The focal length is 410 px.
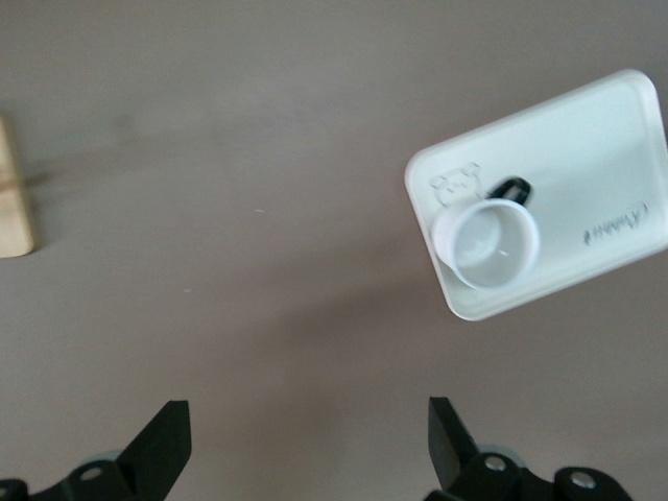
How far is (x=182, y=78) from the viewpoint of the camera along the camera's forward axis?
442 millimetres

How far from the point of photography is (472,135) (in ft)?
1.542

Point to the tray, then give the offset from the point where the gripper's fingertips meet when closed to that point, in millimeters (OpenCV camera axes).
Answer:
[595,157], offset (322, -180, 319)

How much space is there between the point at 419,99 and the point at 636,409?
516mm

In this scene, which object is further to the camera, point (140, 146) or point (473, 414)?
point (473, 414)

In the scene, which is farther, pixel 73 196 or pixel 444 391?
pixel 444 391

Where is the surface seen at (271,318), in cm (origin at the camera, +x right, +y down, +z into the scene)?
(-8.1, 7.9, 50.1)

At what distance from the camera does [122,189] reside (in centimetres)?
46.1

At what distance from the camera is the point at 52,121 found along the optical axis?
44.2 cm

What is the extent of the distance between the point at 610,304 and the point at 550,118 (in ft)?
0.832

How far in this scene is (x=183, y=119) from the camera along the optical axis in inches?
17.72

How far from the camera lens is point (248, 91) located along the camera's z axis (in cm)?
44.8

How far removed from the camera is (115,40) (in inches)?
16.95

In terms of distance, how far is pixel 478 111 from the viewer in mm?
466

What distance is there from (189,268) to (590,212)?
0.496 metres

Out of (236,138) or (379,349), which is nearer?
(236,138)

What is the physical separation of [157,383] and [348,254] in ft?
0.959

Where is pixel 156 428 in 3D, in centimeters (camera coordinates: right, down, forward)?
(-5.7, 5.5, 12.6)
